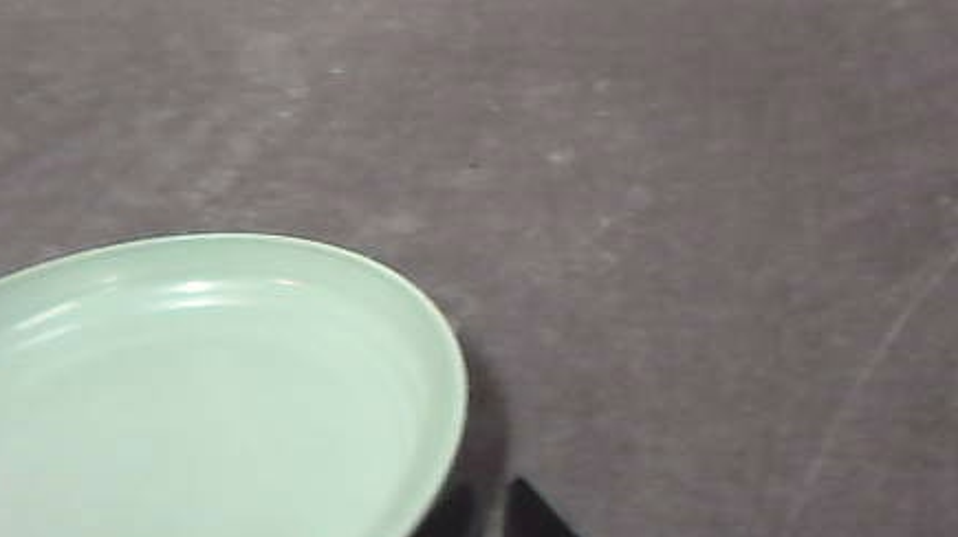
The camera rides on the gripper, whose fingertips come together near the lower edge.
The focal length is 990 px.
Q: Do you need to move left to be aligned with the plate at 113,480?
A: Yes
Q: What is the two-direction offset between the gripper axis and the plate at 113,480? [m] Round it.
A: left 0.11; down 0.09
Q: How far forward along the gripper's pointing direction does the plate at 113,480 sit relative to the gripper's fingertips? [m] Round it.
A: 0.15
